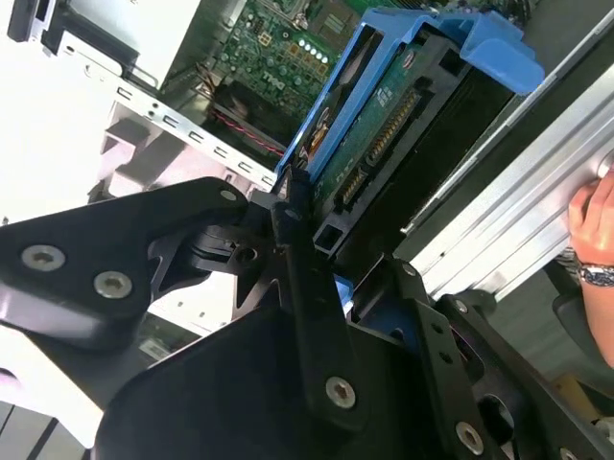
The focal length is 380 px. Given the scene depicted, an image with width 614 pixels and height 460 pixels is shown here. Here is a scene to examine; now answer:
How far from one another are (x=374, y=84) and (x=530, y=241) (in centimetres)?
51.5

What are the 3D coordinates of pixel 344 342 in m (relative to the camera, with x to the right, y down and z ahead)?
(0.008, 0.022, 0.074)

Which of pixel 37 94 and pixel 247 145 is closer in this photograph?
pixel 247 145

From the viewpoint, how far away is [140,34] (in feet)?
0.896

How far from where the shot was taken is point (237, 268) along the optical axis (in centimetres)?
10.9

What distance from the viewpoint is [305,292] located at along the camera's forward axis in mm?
82

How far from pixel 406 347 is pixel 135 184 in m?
0.325

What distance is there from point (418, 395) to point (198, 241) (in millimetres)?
66

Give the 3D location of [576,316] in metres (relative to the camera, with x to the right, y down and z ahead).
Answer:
(0.475, 0.155, 0.660)

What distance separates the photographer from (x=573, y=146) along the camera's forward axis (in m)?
0.470

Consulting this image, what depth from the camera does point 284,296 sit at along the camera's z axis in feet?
0.273

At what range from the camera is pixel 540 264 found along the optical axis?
56.7 centimetres

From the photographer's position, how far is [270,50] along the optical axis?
15.93 inches

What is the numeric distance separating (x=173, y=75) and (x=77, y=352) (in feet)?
0.939

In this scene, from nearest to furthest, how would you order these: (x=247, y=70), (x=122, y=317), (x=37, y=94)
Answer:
(x=122, y=317) → (x=247, y=70) → (x=37, y=94)

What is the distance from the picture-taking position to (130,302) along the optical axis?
2.63 inches

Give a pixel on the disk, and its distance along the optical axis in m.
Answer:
(385,124), 0.113 m

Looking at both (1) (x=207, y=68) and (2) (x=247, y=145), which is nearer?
(2) (x=247, y=145)
